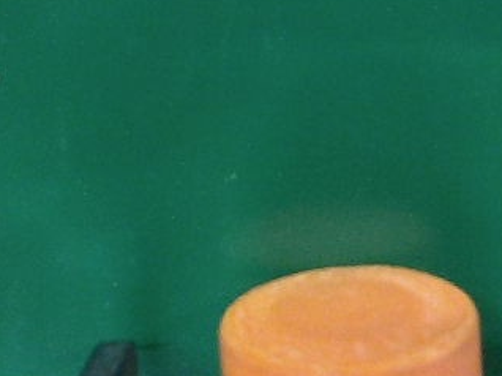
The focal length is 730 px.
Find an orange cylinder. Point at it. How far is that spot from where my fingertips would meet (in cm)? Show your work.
Where the fingertips would meet: at (355, 354), depth ≈ 16.0 cm
Orange cylinder: at (352, 362), depth ≈ 12.0 cm
Forward = object depth - fingertip depth = 12.0 - 16.0 = -4.0 cm
Right of the fingertips ≈ -0.3 cm
Down from the fingertips ≈ -1.3 cm
Total distance = sqrt(forward^2 + right^2 + down^2) = sqrt((-4.0)^2 + (-0.3)^2 + (-1.3)^2) = 4.2 cm
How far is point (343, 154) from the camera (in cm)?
14.5
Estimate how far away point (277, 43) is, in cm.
14.2
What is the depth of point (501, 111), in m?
0.145
